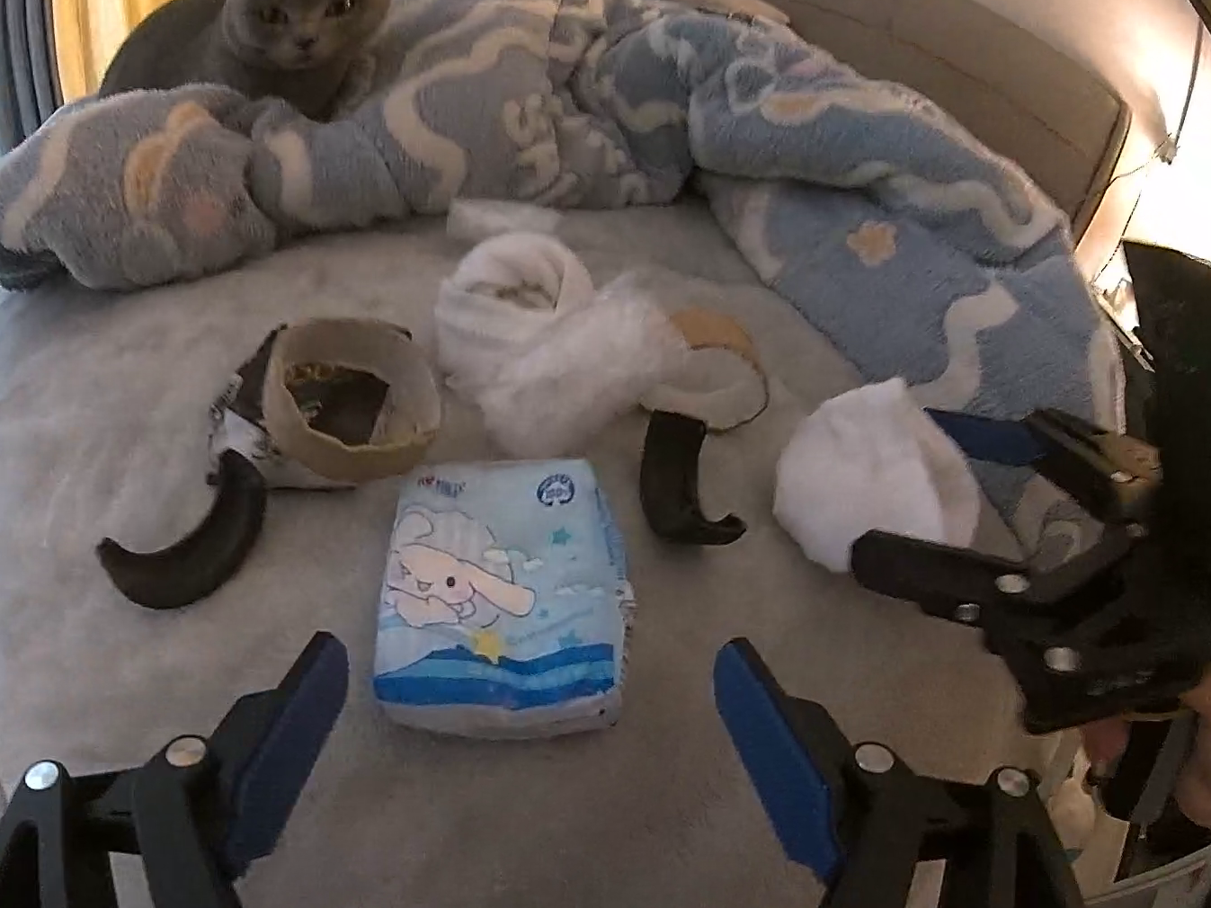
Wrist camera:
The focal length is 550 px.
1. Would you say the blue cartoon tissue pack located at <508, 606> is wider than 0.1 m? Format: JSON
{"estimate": false}
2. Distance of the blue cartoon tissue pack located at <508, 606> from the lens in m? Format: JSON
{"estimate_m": 0.127}
